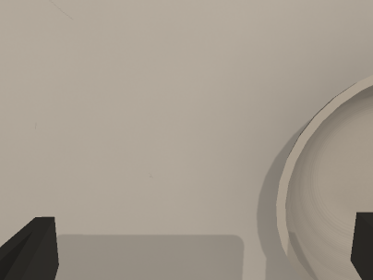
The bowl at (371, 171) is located 103 mm from the end effector's fingertips.
